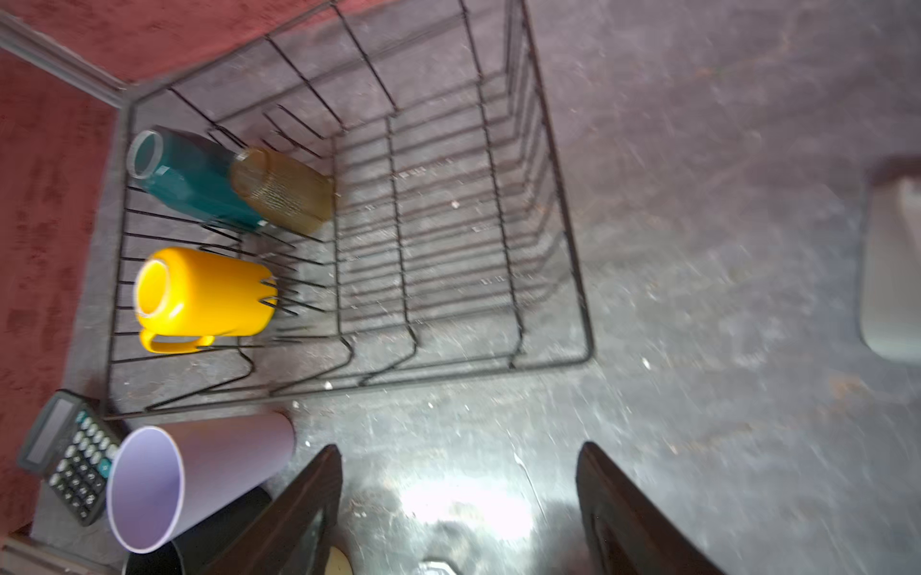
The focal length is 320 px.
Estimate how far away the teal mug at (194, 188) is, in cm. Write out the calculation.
True size ~ 7.6 cm
Edge pixels: (185, 214), (213, 142)
Size in pixels = sqrt((213 - 185)**2 + (214 - 142)**2) = 77 px
Distance = focal length * true size / size in pixels = 320 * 7.6 / 77 = 31.6 cm
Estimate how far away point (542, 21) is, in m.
0.361
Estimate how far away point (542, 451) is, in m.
0.294
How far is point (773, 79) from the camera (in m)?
0.285
